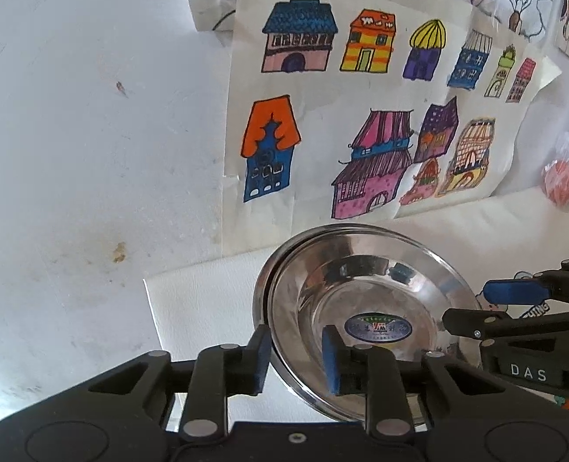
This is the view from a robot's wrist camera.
The segment joining point (361, 266) and the shiny steel plate at (364, 286) has a length of 1.6 centimetres.
The segment joining point (524, 96) and the blue oval sticker at (378, 328) has a length of 33.5 centimetres.
The segment joining point (343, 130) and point (462, 162) has a length of 17.6 centimetres.
The segment joining point (409, 144) and point (340, 203) has a length of 8.3 centimetres.
The blue oval sticker at (378, 328) appears at a camera distance of 22.0 centimetres.
